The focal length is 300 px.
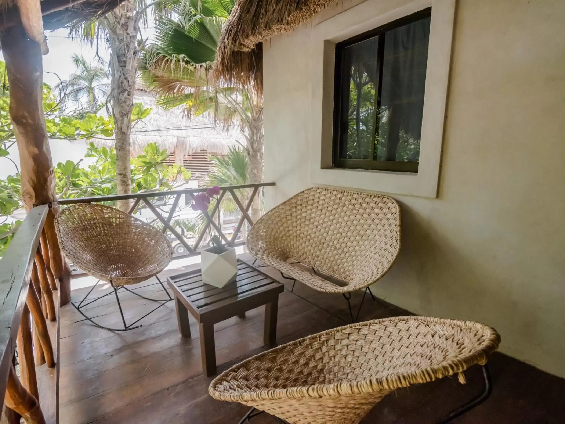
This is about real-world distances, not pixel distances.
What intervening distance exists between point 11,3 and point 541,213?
9.93ft

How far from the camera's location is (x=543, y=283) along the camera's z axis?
154 centimetres

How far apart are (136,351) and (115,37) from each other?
345cm

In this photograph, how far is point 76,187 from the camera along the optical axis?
13.1ft

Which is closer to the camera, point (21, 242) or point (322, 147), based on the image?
point (21, 242)

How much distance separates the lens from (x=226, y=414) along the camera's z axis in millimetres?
1339

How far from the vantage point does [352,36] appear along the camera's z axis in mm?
2355

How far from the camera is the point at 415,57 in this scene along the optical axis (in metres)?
1.99

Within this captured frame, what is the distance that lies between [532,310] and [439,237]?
0.56 meters

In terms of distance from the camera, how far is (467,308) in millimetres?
1845

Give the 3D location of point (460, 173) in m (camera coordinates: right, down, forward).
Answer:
(1.02, -0.22, 1.77)

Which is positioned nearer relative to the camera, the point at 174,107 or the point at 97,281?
the point at 97,281

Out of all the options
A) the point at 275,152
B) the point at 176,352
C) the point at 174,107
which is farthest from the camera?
the point at 174,107

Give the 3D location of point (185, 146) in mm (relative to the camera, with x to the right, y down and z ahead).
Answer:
(-2456, -1638, 7446)

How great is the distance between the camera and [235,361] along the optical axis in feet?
5.44

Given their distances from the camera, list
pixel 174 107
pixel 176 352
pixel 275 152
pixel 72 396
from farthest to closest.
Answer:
1. pixel 174 107
2. pixel 275 152
3. pixel 176 352
4. pixel 72 396

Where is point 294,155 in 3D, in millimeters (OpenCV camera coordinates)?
(111, -554, 2944)

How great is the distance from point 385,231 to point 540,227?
0.75m

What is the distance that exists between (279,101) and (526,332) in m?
2.60

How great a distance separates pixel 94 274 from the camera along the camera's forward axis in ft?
5.82

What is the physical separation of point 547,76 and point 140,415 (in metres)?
2.39

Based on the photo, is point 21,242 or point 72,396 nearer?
point 21,242

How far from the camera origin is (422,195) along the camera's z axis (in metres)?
1.94
